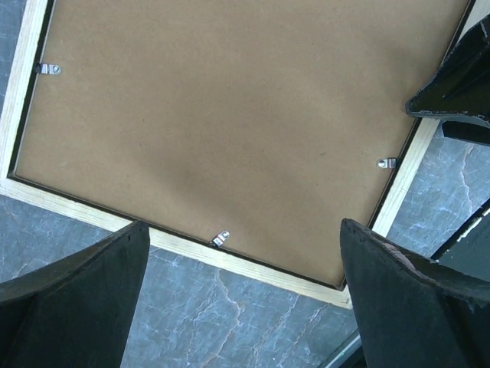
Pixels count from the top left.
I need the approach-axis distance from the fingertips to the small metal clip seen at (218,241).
0.073 m.
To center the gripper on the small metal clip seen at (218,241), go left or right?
Left.
